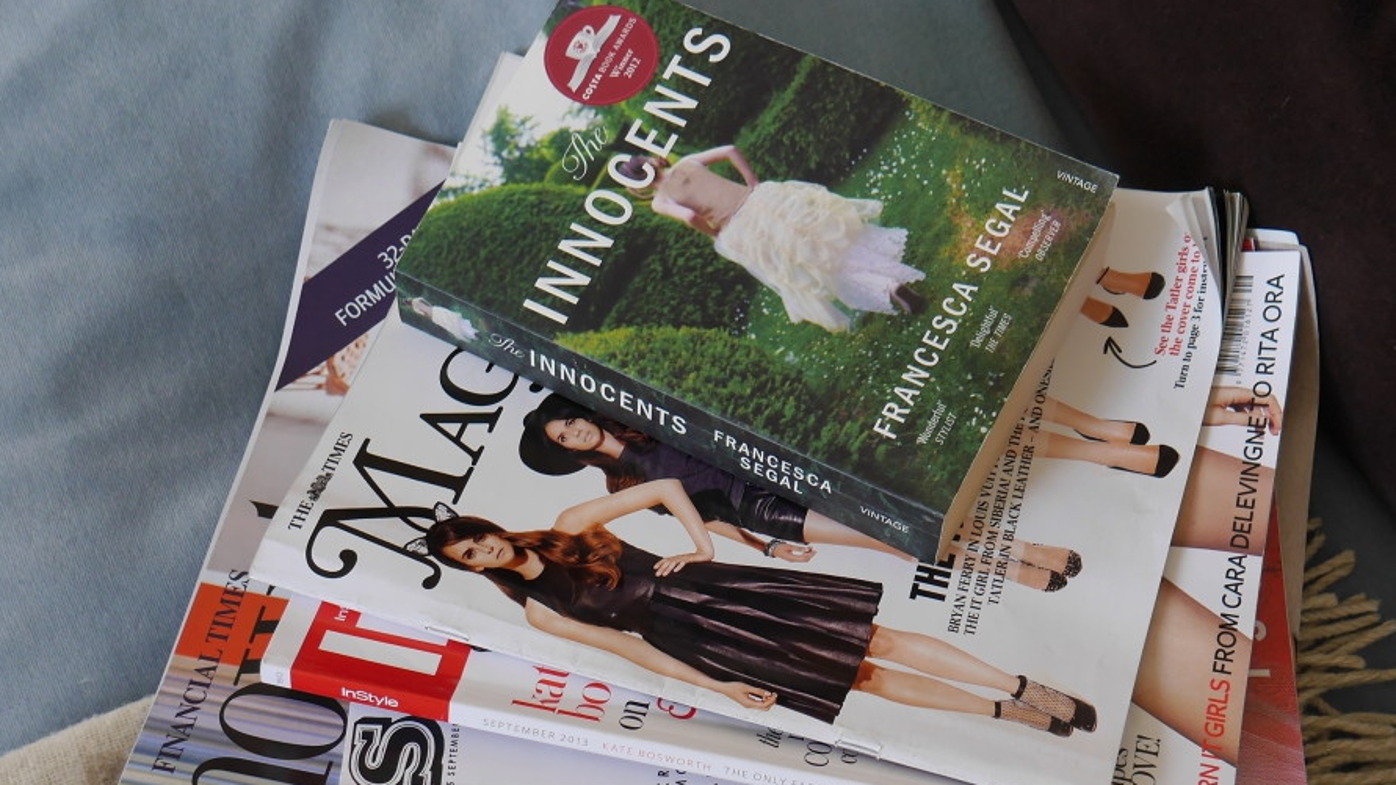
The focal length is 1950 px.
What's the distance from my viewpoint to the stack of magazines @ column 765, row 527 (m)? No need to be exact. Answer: 0.67 m
